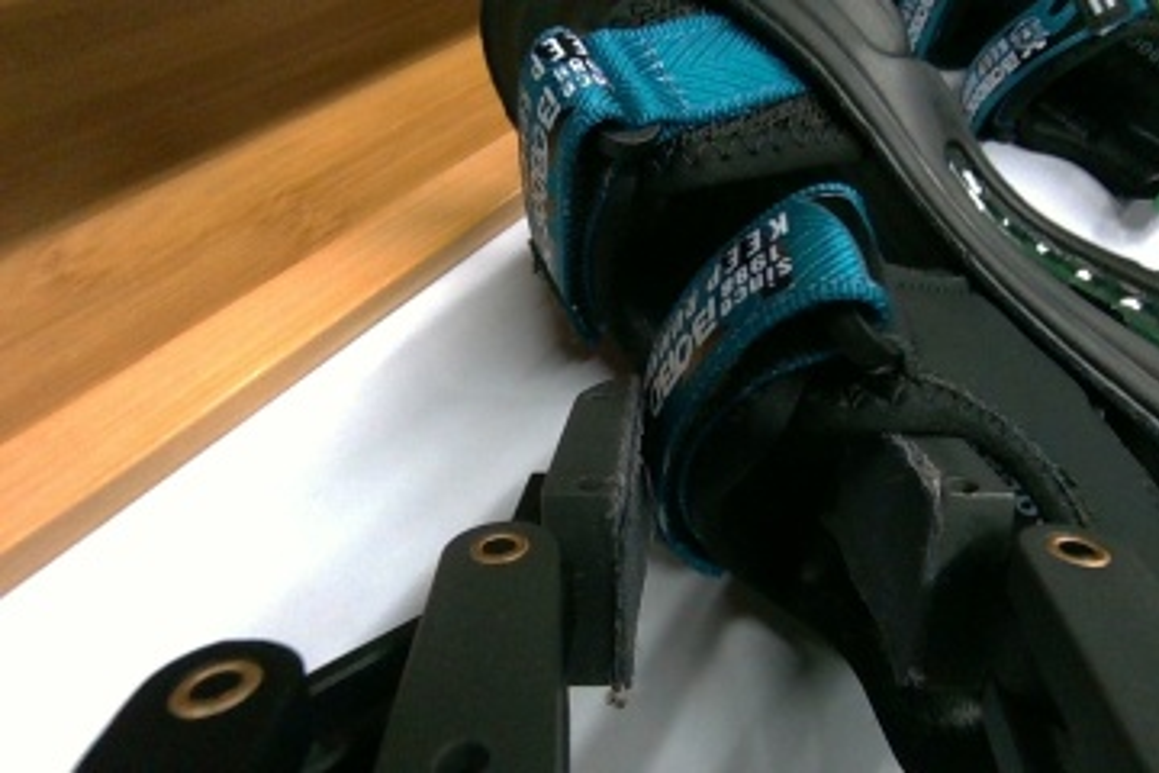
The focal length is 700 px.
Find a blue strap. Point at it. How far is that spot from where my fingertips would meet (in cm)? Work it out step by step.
Where the fingertips would meet: at (742, 433), depth ≈ 11.4 cm
Blue strap: at (790, 268), depth ≈ 8.5 cm
Ahead = object depth - fingertip depth = 8.5 - 11.4 = -2.9 cm
Right of the fingertips ≈ 0.3 cm
Down from the fingertips ≈ -2.2 cm
Straight-line distance = sqrt(ahead^2 + right^2 + down^2) = sqrt((-2.9)^2 + 0.3^2 + (-2.2)^2) = 3.7 cm
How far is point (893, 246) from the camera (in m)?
0.103
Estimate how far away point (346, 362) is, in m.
0.162
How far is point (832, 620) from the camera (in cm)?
10.4
